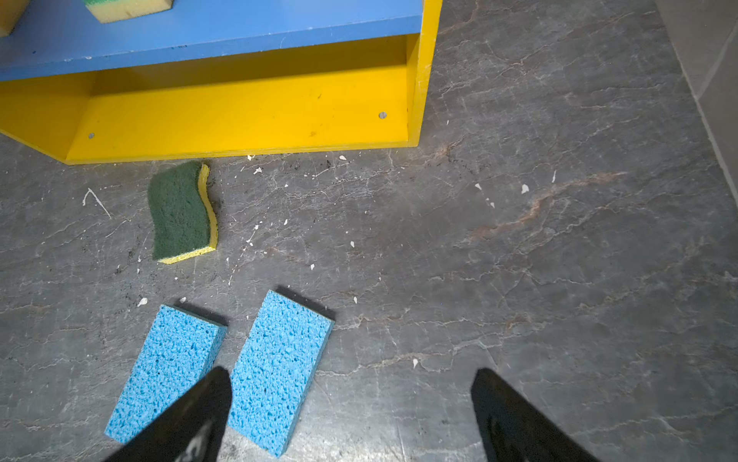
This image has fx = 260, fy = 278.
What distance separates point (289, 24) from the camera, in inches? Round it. Point (289, 24) sits about 8in away.
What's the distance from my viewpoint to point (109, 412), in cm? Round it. Somewhere near 27cm.
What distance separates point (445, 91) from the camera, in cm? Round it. It's 33cm away.
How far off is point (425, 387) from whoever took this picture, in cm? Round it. The depth is 24cm.
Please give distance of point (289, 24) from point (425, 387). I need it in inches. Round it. The distance is about 12in.
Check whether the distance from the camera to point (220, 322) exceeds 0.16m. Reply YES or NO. YES
